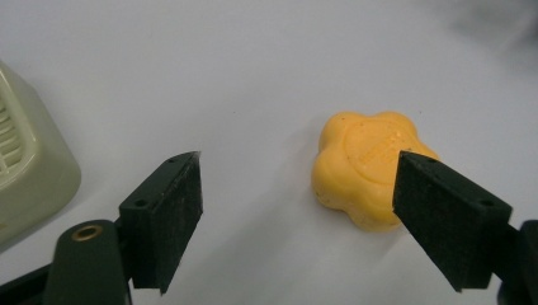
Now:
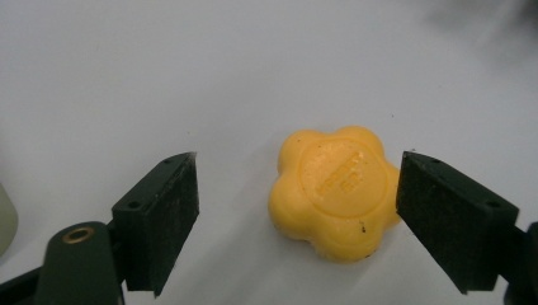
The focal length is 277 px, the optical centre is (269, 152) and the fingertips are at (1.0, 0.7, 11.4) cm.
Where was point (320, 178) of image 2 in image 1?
[363, 150]
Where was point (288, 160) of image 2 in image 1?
[333, 134]
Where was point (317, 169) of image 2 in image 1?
[360, 143]
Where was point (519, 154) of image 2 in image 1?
out of view
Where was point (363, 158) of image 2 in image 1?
[400, 137]
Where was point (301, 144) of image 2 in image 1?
[345, 121]
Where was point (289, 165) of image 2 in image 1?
[334, 139]
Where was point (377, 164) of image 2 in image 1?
[412, 143]
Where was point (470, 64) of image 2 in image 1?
[490, 69]
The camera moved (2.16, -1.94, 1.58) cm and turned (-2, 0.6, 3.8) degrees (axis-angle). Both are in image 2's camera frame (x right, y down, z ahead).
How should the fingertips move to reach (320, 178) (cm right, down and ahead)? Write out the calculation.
Match in image 1: (363, 150)
Lens distortion: small
With the camera's turn undone = (363, 150) rotated by (2, -0.6, -3.8) degrees = (359, 134)
Shift in y = 134 - 178 = -44 px
Pixels from centre = 134 - 152 = -18 px
Depth = (focal length * move down - pixels from centre * move ahead) / shift = (277 * (-1.94) - (-18) * 1.58) / (-44) = (-537.38 - (-28.44)) / (-44) = -508.94 / (-44) = 11.6 cm
Right of the camera = (x - centre x) * depth / focal length = (320 - 269) * 11.6 / 277 = 2.1 cm
Down from the camera = (y - centre y) * depth / focal length = (178 - 152) * 11.6 / 277 = 1.1 cm
From the fingertips = (right, down, depth) - fingertips = (2.1, 1.1, 11.6) - (1.0, 0.7, 11.4) = (1.1, 0.4, 0.2) cm
Would closing now pinch that exact spot? yes
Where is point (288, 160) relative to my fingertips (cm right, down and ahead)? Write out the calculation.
Match in image 1: (333, 134)
Lens distortion: small
With the camera's turn undone = (333, 134) rotated by (2, -0.6, -3.8) degrees = (328, 120)
Shift in x = 328 - 288 = 40 px
Pixels from centre = 328 - 269 = 59 px
Depth = (focal length * move right - pixels from centre * move ahead) / shift = (277 * 2.16 - 59 * 1.58) / 40 = (598.32 - 93.22) / 40 = 505.1 / 40 = 12.6 cm
Right of the camera = (x - centre x) * depth / focal length = (288 - 269) * 12.6 / 277 = 0.9 cm
Down from the camera = (y - centre y) * depth / focal length = (160 - 152) * 12.6 / 277 = 0.4 cm
From the fingertips = (right, down, depth) - fingertips = (0.9, 0.4, 12.6) - (1.0, 0.7, 11.4) = (-0.1, -0.3, 1.2) cm
Would closing now pinch that exact spot? maybe
